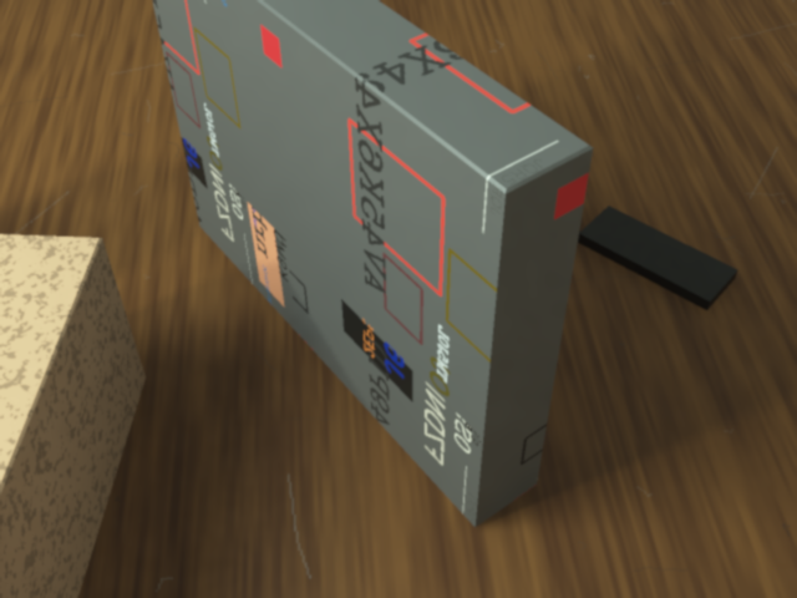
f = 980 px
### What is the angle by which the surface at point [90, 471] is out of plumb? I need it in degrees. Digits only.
0

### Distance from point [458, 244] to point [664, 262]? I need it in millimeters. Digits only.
198

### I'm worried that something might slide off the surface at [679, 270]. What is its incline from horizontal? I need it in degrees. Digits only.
0

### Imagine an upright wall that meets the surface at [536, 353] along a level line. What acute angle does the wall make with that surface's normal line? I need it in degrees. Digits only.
90

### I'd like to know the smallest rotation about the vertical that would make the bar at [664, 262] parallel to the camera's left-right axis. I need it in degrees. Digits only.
41

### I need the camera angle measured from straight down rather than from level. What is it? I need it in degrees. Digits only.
44

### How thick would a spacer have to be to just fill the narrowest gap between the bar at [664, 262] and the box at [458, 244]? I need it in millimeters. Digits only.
106

